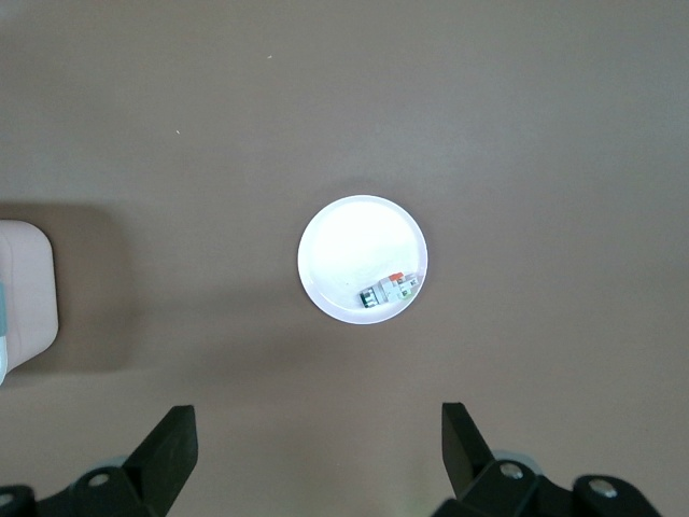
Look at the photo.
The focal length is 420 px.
How far off is the spot at (356, 248) from point (52, 347)?
48.2 cm.
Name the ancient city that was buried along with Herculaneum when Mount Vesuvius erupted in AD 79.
The city was Pompeii.
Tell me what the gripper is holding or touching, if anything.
Nothing; it's empty.
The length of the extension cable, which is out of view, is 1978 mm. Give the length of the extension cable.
1978 mm
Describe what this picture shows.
A small toy-like object with white, orange, green and dark parts sits in a round white dish on a plain greyish-brown surface, with two black gripper fingers at the bottom and part of a pale rounded object at the left edge.
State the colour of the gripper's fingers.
The gripper's fingers are black.
